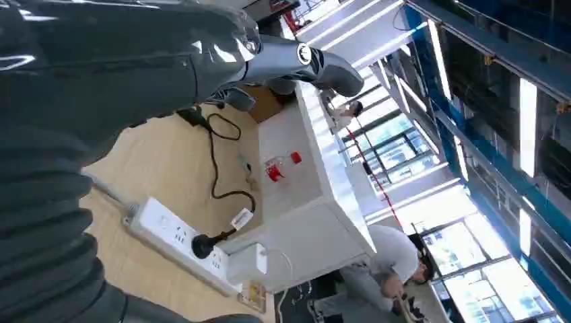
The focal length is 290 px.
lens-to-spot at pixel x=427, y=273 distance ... 215.8 cm
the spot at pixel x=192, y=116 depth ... 65.4 cm
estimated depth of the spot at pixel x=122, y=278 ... 34.7 cm
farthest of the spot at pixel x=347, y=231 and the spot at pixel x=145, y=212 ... The spot at pixel x=347, y=231
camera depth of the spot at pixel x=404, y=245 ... 198.0 cm
